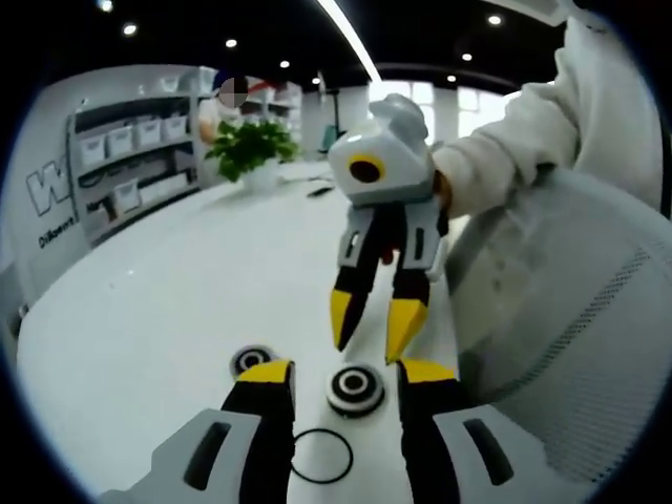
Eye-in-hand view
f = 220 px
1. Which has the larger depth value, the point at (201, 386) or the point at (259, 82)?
point at (259, 82)
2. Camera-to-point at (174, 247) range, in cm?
41
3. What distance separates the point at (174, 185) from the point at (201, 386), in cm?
267
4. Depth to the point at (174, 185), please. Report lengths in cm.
191
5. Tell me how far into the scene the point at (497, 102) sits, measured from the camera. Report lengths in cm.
330
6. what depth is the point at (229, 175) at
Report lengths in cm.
71
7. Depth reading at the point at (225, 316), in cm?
23
